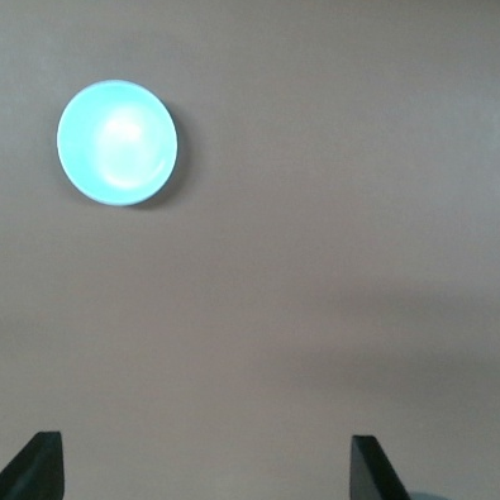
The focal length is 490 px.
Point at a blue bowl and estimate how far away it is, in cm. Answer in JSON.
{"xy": [117, 142], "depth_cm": 52.4}
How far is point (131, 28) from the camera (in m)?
0.507
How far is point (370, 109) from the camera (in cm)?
52.1
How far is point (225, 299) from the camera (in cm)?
55.6
